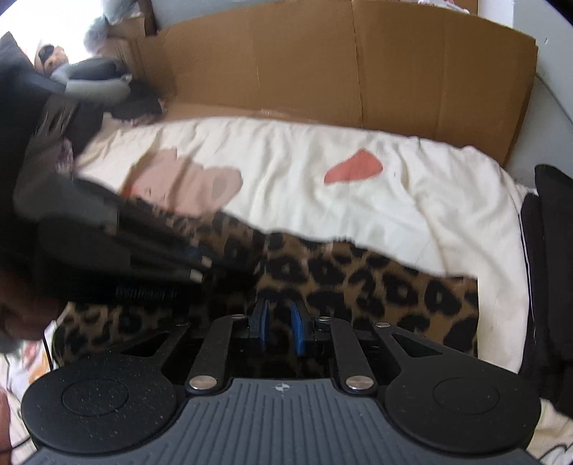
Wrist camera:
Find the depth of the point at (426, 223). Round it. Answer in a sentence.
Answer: From where the picture was taken, the point at (426, 223) is about 22 cm away.
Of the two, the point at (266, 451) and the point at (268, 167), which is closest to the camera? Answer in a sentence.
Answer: Depth-wise, of the point at (266, 451) and the point at (268, 167), the nearer is the point at (266, 451).
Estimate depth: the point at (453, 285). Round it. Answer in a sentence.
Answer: Measured from the camera, the point at (453, 285) is 16 cm away.
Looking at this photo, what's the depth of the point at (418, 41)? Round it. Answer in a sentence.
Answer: The z-distance from the camera to the point at (418, 41) is 21 cm.
